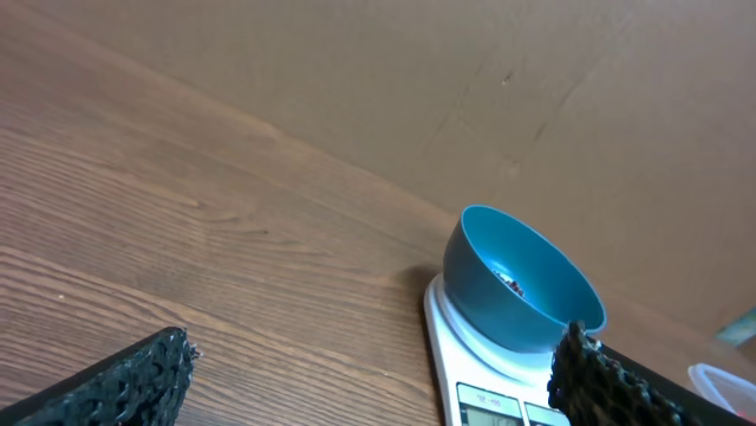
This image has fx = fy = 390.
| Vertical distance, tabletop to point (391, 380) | 0 mm. |
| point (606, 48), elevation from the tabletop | 326 mm. |
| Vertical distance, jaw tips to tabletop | 171 mm. |
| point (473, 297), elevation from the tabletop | 68 mm. |
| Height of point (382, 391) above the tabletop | 0 mm. |
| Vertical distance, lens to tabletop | 240 mm. |
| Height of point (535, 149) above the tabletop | 156 mm. |
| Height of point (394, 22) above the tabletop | 210 mm. |
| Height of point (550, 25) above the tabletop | 310 mm. |
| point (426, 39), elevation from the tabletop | 212 mm. |
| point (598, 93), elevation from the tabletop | 272 mm. |
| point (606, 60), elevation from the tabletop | 314 mm. |
